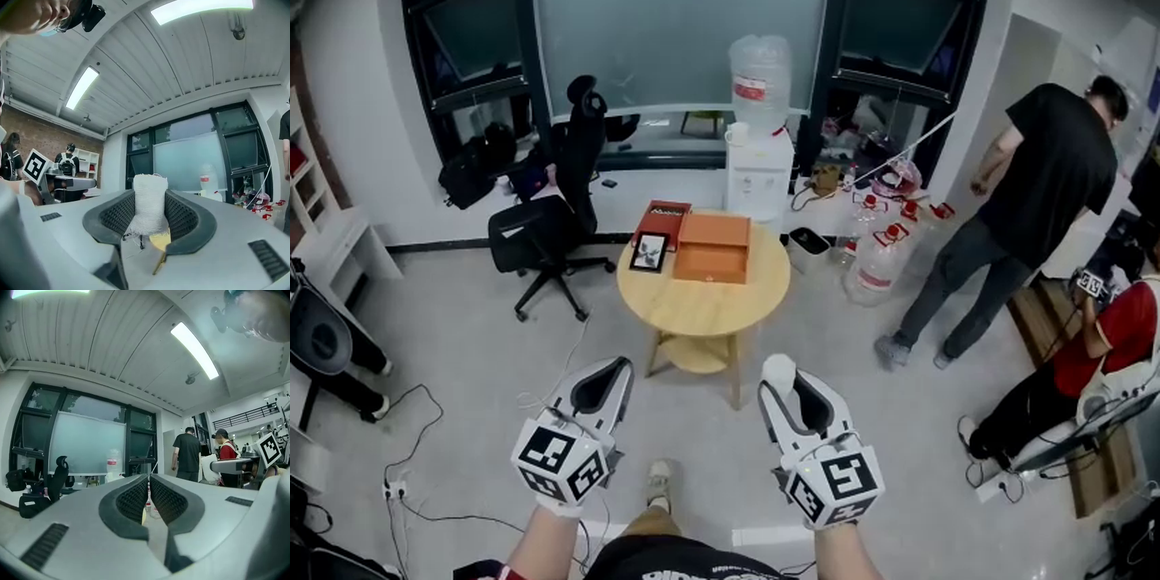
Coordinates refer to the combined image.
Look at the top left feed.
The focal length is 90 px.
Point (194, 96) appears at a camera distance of 64.5 in.
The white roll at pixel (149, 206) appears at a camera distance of 3.7 in.
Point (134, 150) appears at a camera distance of 108.4 in.
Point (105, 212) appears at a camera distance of 2.5 in.
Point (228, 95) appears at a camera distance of 48.7 in.
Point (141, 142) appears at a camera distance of 107.3 in.
